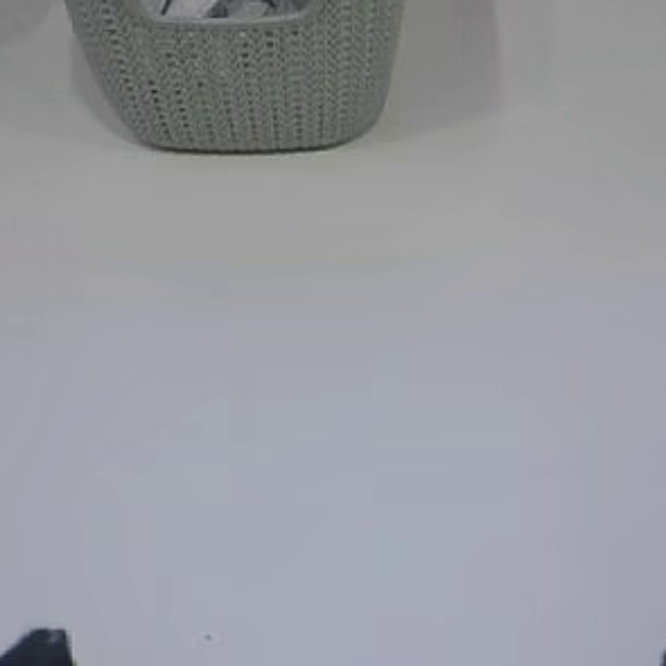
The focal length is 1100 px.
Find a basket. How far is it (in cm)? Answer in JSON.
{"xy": [294, 82], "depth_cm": 48.4}
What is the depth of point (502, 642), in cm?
36.2
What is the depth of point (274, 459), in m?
0.409
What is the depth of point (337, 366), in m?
0.436
